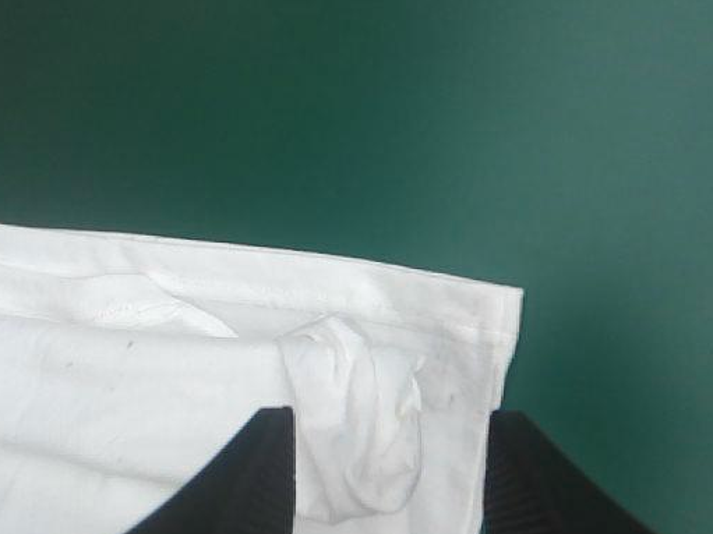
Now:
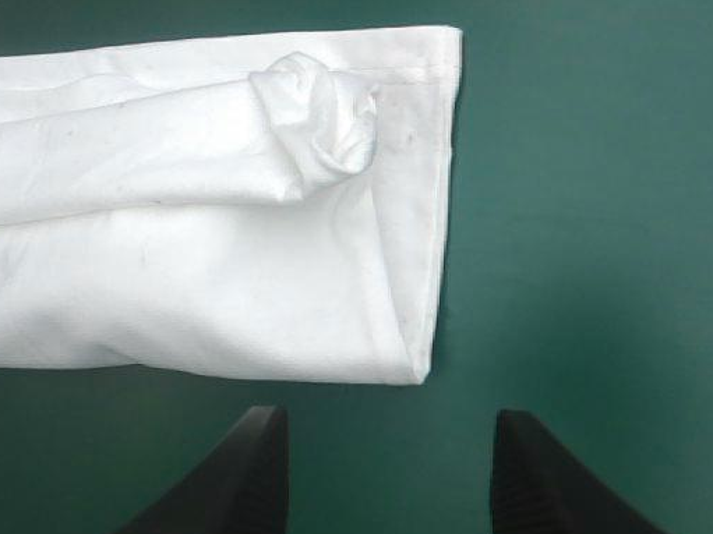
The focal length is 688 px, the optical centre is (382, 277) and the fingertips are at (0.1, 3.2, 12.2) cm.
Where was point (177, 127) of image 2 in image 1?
[192, 394]
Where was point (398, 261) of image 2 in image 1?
out of view
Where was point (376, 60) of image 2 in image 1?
[423, 308]
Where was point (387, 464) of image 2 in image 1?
out of view
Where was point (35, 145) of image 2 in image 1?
[31, 364]
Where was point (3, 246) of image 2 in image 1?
out of view
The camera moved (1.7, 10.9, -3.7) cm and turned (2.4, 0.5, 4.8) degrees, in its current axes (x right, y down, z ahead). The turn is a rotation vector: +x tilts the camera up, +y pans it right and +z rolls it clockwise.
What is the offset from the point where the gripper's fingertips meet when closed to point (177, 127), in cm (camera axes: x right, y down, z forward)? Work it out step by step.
Match in image 1: (192, 394)
Lens distortion: small
With the camera's turn undone = (192, 394) rotated by (-2.4, -0.5, -4.8) degrees = (196, 440)
Shift in y = 440 - 127 = 313 px
Pixels from centre = 440 - 277 = 163 px
Depth = (focal length * move down - pixels from centre * move ahead) / shift = (688 * 10.9 - 163 * (-3.7)) / 313 = (7499.2 - (-603.1)) / 313 = 8102.3 / 313 = 25.9 cm
Right of the camera = (x - centre x) * depth / focal length = (177 - 382) * 25.9 / 688 = -7.7 cm
Down from the camera = (y - centre y) * depth / focal length = (127 - 277) * 25.9 / 688 = -5.6 cm
From the fingertips = (right, down, depth) - fingertips = (-7.7, -5.6, 25.9) - (0.1, 3.2, 12.2) = (-7.8, -8.8, 13.7) cm
Would closing now pinch that exact spot? no
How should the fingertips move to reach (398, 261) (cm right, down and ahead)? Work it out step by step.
Match in image 1: out of view, so can't triangulate
Depth by eye ≈ 26.6 cm
Right of the camera = (x - centre x) * depth / focal length = (398 - 382) * 26.6 / 688 = 0.6 cm
Down from the camera = (y - centre y) * depth / focal length = (261 - 277) * 26.6 / 688 = -0.6 cm
From the fingertips = (right, down, depth) - fingertips = (0.6, -0.6, 26.6) - (0.1, 3.2, 12.2) = (0.5, -3.8, 14.4) cm
Would closing now pinch that exact spot? no
